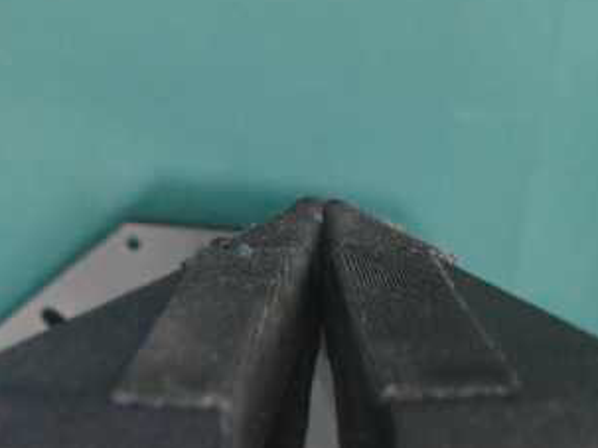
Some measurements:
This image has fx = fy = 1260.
In camera coordinates, the surface at <180, 113> has a depth of 44.0 cm.
The surface at <379, 4> sits 42.7 cm from the camera.
The range from the camera to the surface at <38, 192> is 44.9 cm.
In camera coordinates, the surface at <44, 265> has a depth of 45.8 cm.
Judging by eye, the surface at <403, 166> is 44.7 cm from the camera.
